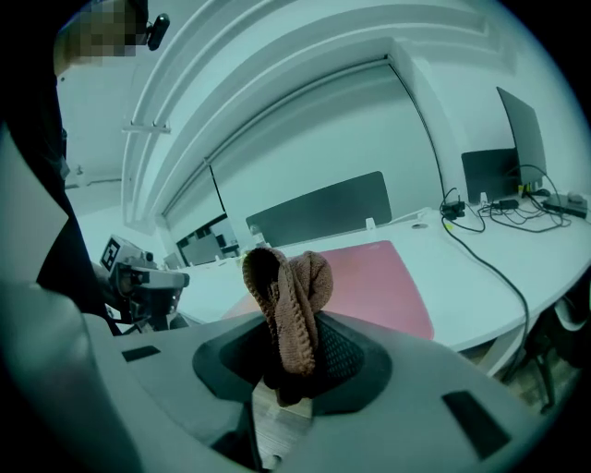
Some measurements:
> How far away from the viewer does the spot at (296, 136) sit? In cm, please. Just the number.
85.5
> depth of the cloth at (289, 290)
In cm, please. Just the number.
8.5
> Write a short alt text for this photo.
Wide-angle gripper view of a white office desk
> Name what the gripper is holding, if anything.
A bunched brown cloth
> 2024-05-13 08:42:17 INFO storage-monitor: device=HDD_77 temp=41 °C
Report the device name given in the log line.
HDD_77
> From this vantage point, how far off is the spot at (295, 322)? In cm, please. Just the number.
7.4
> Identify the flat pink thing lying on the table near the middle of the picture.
It is a pink mat spread on the white tabletop.
